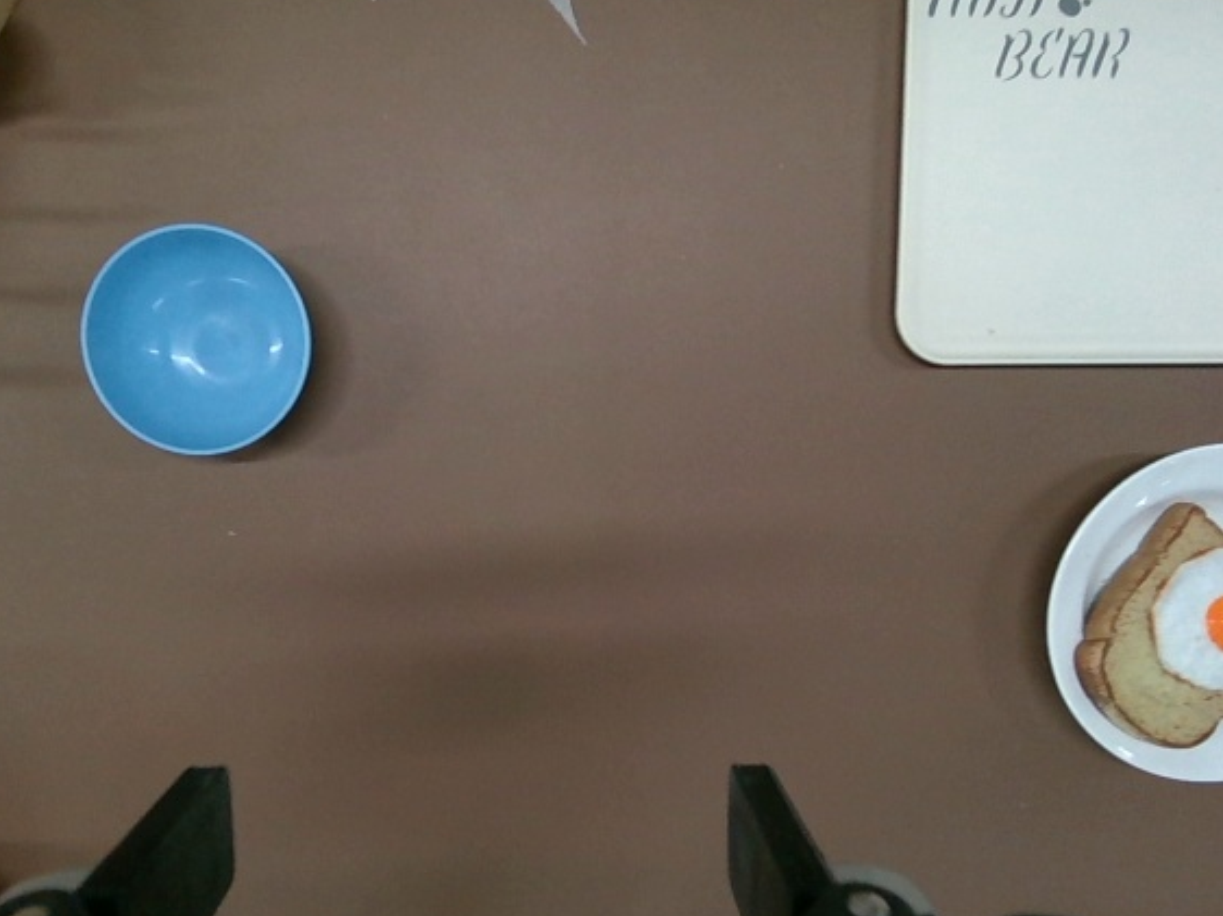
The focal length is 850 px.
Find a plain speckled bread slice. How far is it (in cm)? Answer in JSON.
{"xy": [1141, 695], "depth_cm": 53.6}
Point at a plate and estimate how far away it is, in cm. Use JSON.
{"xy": [1110, 531], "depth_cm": 54.1}
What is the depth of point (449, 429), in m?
0.550
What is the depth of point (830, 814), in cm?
57.7
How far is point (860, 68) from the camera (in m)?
0.528
